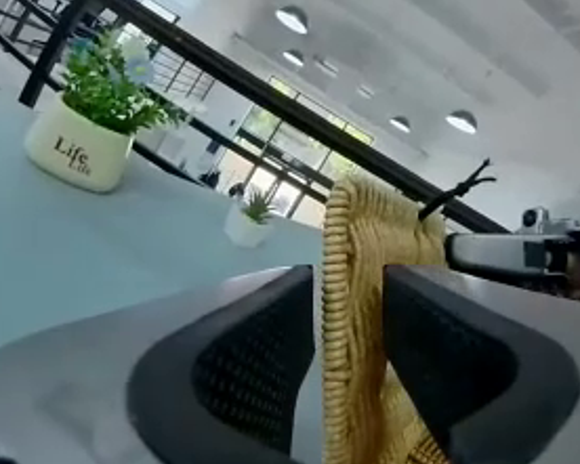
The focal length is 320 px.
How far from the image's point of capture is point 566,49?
108.40 inches

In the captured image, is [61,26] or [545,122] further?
[545,122]

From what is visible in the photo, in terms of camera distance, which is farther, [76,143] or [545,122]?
[545,122]

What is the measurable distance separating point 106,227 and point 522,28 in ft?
16.110

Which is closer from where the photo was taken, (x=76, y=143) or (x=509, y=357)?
(x=509, y=357)

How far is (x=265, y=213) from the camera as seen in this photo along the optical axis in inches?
20.10

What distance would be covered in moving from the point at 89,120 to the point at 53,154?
0.057 m

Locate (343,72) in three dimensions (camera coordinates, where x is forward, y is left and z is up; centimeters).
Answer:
(602.6, -108.9, 332.2)

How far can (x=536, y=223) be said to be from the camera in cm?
25.7

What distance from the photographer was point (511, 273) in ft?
0.681

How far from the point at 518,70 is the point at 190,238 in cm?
560.2

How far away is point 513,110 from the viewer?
4714mm

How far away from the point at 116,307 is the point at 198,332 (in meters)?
0.225

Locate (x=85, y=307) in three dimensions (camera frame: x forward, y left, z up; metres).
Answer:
(0.249, 0.159, -0.068)

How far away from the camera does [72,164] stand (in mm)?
341

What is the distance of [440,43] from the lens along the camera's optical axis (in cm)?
433.5

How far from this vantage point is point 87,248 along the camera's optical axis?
30.1 centimetres

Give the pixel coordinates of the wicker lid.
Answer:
(370, 437)
